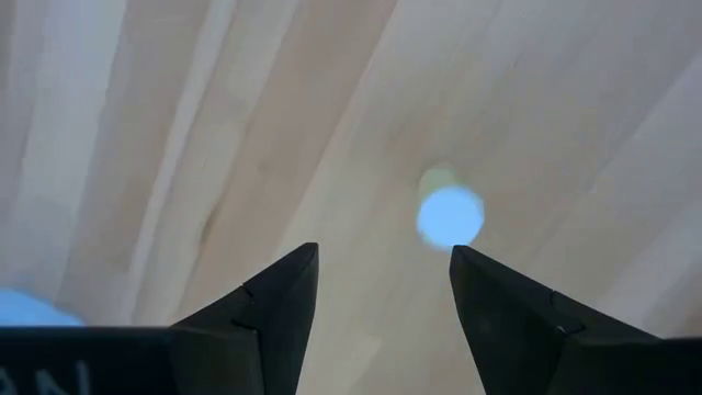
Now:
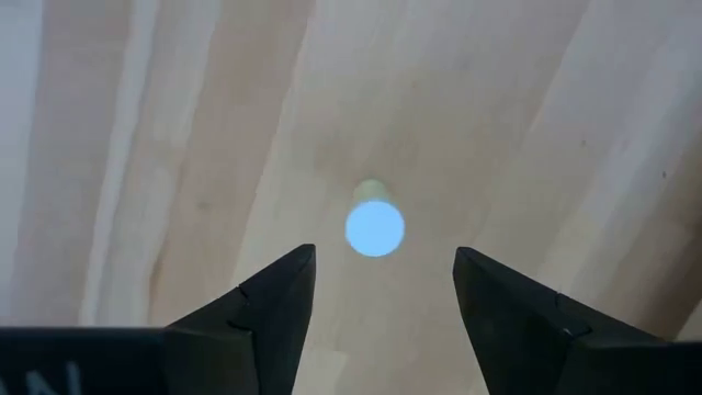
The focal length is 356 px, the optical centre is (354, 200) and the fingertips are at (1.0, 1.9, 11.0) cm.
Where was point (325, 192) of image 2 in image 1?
[390, 173]
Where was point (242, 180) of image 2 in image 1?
[308, 148]
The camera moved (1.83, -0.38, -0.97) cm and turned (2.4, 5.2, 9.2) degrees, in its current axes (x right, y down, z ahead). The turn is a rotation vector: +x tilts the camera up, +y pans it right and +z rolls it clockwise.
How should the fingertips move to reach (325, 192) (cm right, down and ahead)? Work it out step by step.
Match in image 1: (390, 173)
Lens distortion: small
With the camera's turn undone = (390, 173) rotated by (-2.4, -5.2, -9.2) degrees = (354, 185)
Disparity in x = 354 − 325 = 29 px
Pixels from centre = 354 − 354 = 0 px
Depth = (focal length × move right − pixels from centre × move ahead) ÷ disparity = (356 × 1.83 − 0 × (-0.97)) ÷ 29 = (651.48 − 0) ÷ 29 = 651.48 ÷ 29 = 22.5 cm
Right of the camera = (x − centre x) × depth ÷ focal length = (325 − 354) × 22.5 ÷ 356 = -1.8 cm
Down from the camera = (y − centre y) × depth ÷ focal length = (192 − 200) × 22.5 ÷ 356 = -0.5 cm
From the fingertips = (right, down, depth) − fingertips = (-1.8, -0.5, 22.5) − (1.0, 1.9, 11.0) = (-2.8, -2.4, 11.5) cm
Is that point where the fingertips would close? no
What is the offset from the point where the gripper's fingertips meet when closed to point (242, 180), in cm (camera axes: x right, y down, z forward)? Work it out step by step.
Match in image 1: (308, 148)
Lens distortion: small
With the camera's turn undone = (308, 148) rotated by (-2.4, -5.2, -9.2) degrees = (268, 173)
Disparity in x = 268 − 242 = 26 px
Pixels from centre = 268 − 354 = -86 px
Depth = (focal length × move right − pixels from centre × move ahead) ÷ disparity = (356 × 1.83 − (-86) × (-0.97)) ÷ 26 = (651.48 − 83.42) ÷ 26 = 568.06 ÷ 26 = 21.8 cm
Right of the camera = (x − centre x) × depth ÷ focal length = (242 − 354) × 21.8 ÷ 356 = -6.9 cm
Down from the camera = (y − centre y) × depth ÷ focal length = (180 − 200) × 21.8 ÷ 356 = -1.2 cm
From the fingertips = (right, down, depth) − fingertips = (-6.9, -1.2, 21.8) − (1.0, 1.9, 11.0) = (-7.9, -3.1, 10.8) cm
Is that point where the fingertips would close? no
